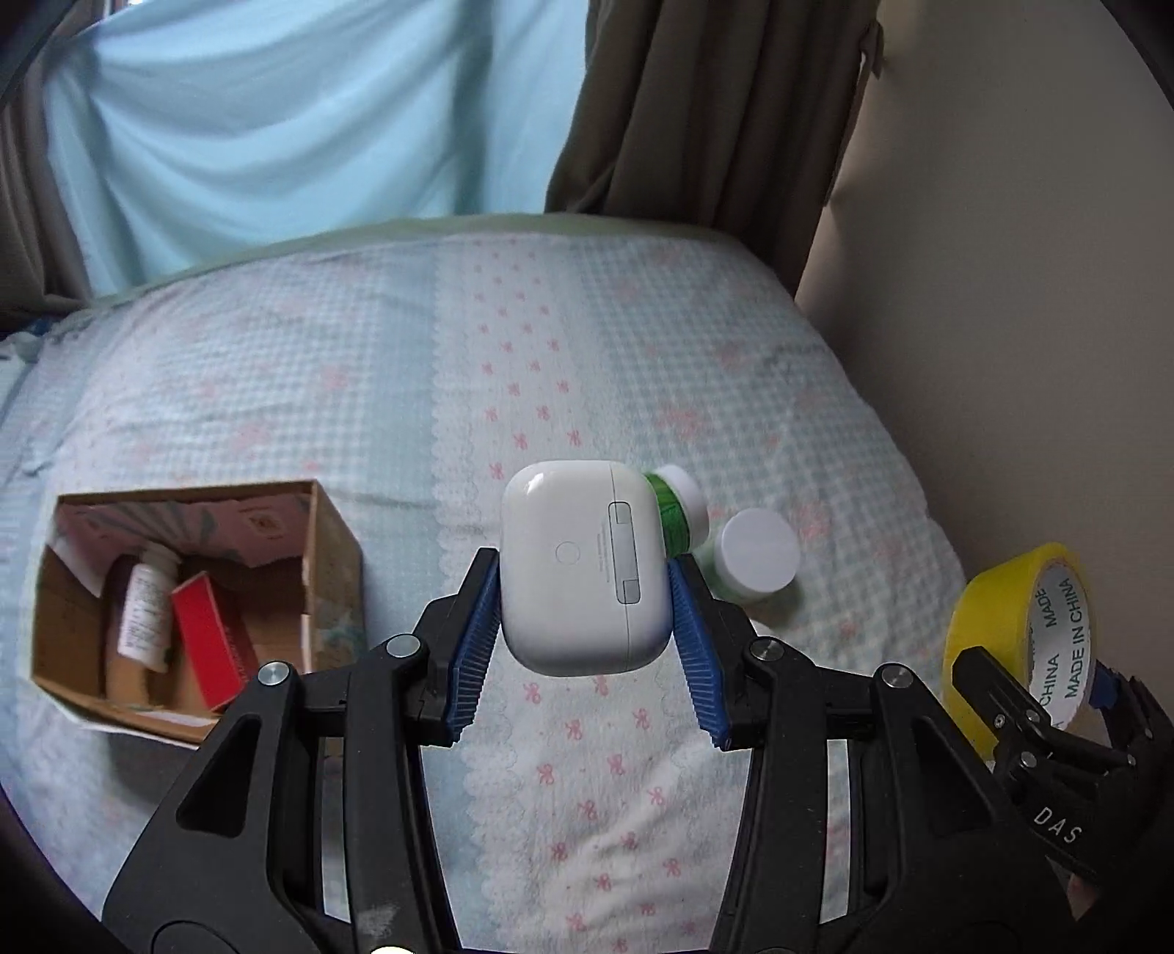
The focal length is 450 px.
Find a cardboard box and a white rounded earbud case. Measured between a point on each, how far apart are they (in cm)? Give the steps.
Cardboard box: at (320, 621), depth ≈ 20.3 cm
White rounded earbud case: at (585, 571), depth ≈ 10.2 cm
Gap in the image plane ≈ 16.0 cm
Depth gap = 20.3 - 10.2 = 10.1 cm
Straight-line distance = sqrt(gap in the image plane^2 + depth gap^2) = sqrt(16.0^2 + 10.1^2) = 18.9 cm
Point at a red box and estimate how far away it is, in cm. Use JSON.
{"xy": [226, 667], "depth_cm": 20.1}
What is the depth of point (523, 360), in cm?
44.0
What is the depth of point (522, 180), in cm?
77.6
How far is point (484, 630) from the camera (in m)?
0.09
